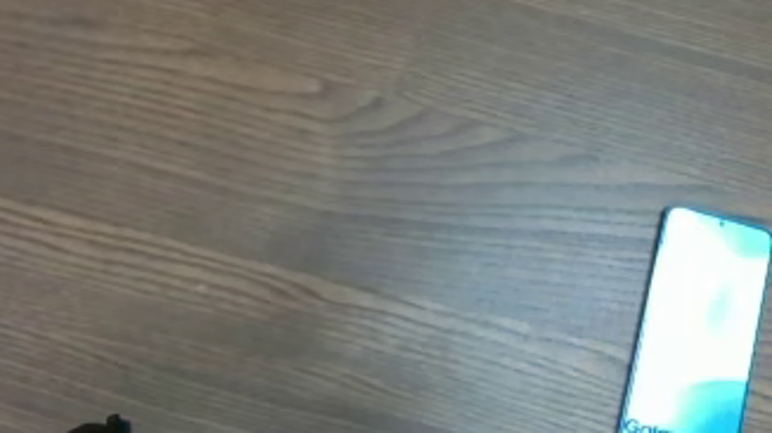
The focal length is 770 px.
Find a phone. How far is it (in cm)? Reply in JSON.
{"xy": [699, 339], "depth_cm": 48.9}
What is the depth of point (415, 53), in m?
0.511
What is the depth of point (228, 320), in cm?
46.3
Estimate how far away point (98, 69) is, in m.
0.482
